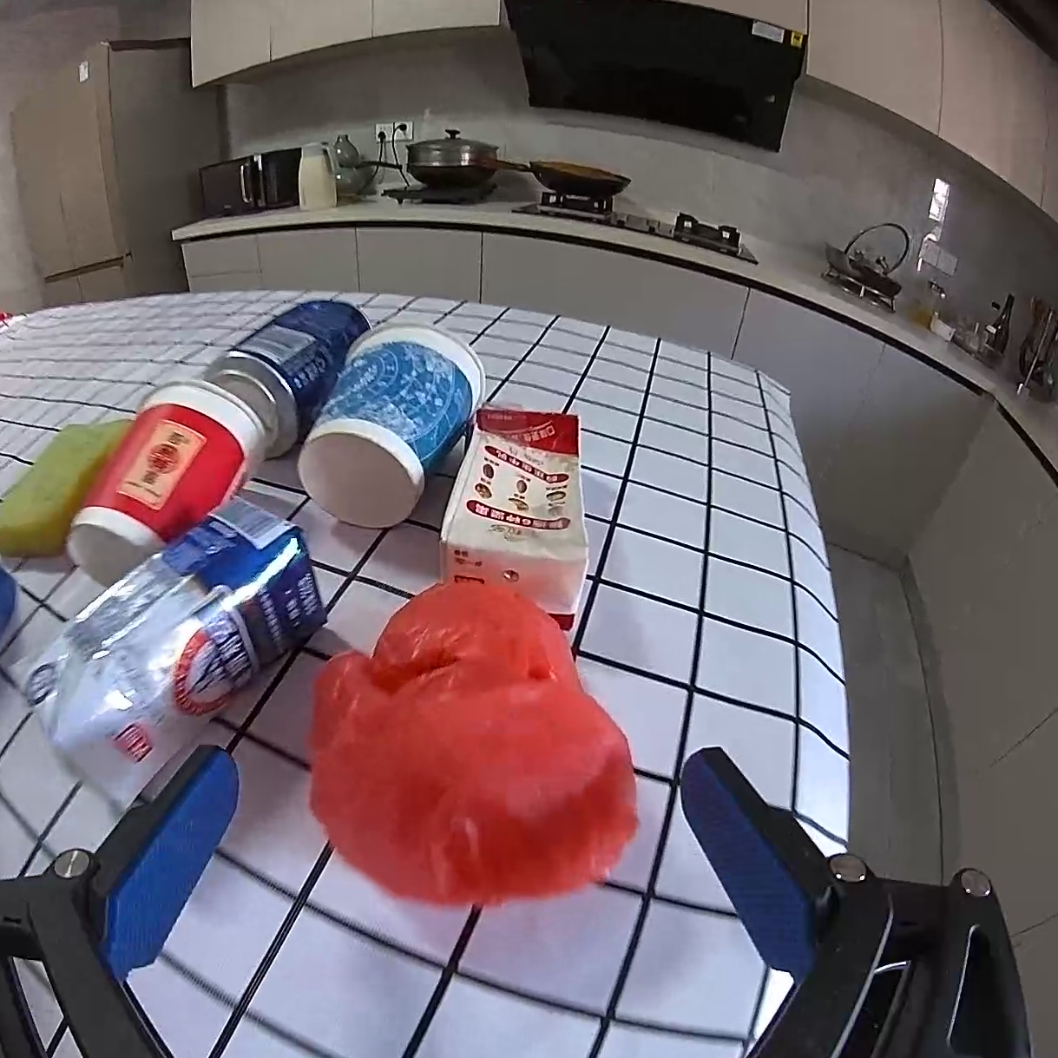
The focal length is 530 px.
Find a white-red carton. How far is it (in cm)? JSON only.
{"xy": [516, 501], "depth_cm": 19.8}
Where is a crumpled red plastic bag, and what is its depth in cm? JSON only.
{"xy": [467, 743], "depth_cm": 10.5}
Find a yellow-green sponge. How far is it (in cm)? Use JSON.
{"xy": [58, 484], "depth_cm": 22.7}
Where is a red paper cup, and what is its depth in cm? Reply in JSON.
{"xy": [161, 471], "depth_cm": 17.9}
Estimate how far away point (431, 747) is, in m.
0.104
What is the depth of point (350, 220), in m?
1.369
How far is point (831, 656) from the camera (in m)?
0.197
